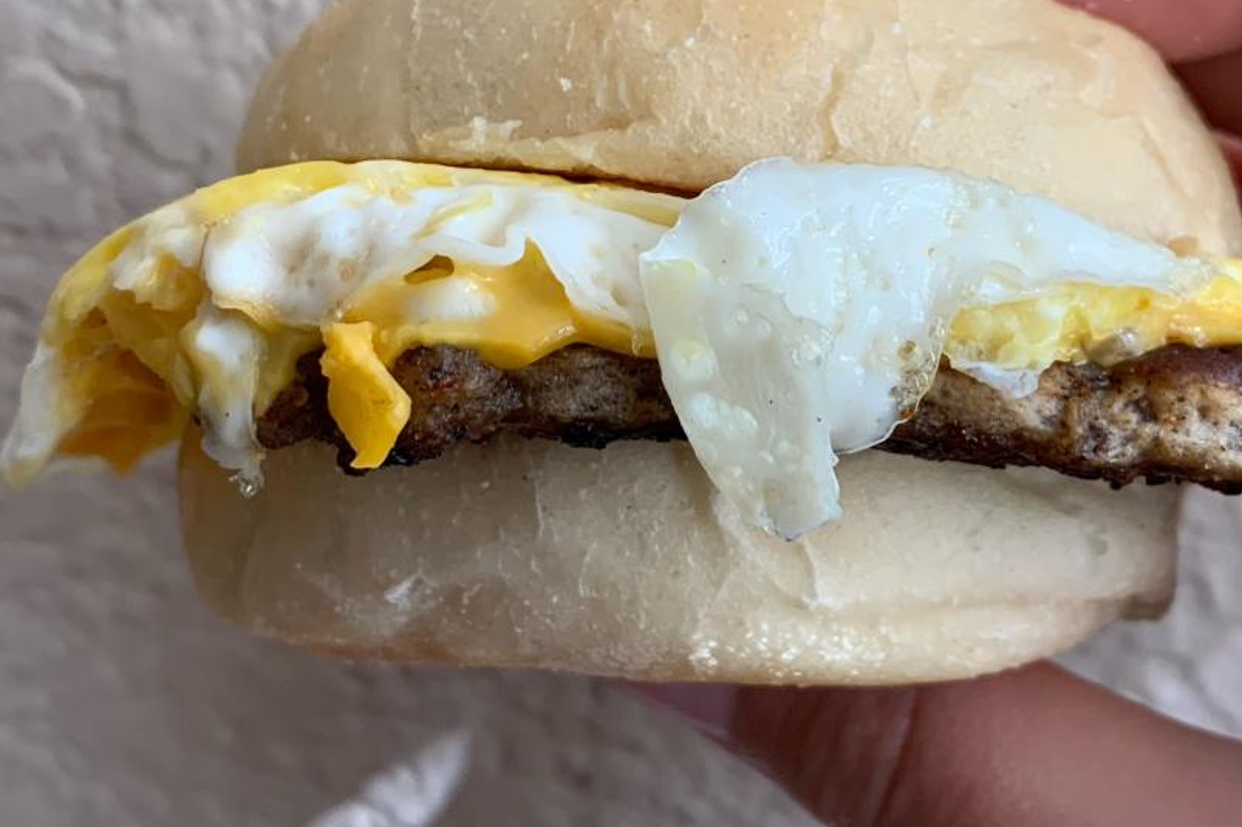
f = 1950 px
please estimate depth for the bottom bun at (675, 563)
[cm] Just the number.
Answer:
16.7
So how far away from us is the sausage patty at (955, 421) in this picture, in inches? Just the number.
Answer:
6.5
